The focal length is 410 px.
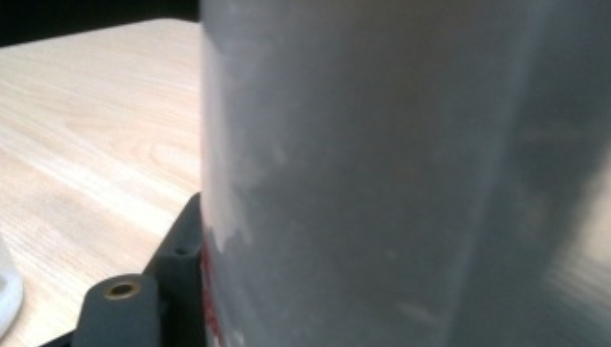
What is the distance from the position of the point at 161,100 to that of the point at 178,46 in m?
0.189

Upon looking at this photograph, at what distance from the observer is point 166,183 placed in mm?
250

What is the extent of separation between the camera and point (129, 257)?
195 mm

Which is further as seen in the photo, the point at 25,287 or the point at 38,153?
the point at 38,153

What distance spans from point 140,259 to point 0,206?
0.102m

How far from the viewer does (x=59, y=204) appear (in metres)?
0.229

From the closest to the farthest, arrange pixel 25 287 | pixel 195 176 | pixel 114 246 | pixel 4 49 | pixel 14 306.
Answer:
1. pixel 14 306
2. pixel 25 287
3. pixel 114 246
4. pixel 195 176
5. pixel 4 49

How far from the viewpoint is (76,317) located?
6.40 inches

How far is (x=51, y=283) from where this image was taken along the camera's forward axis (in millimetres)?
178

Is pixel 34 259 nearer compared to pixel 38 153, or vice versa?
pixel 34 259

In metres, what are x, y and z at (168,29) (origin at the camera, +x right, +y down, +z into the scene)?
(-0.198, -0.209, 0.591)

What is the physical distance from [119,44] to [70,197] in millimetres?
351

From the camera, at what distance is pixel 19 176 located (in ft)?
0.832

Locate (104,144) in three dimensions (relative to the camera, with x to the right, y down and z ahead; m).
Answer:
(-0.146, -0.021, 0.292)

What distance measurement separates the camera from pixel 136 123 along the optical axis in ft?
1.057

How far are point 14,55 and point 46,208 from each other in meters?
0.348

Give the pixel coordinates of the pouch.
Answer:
(438,195)

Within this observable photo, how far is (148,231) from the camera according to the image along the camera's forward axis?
211 mm
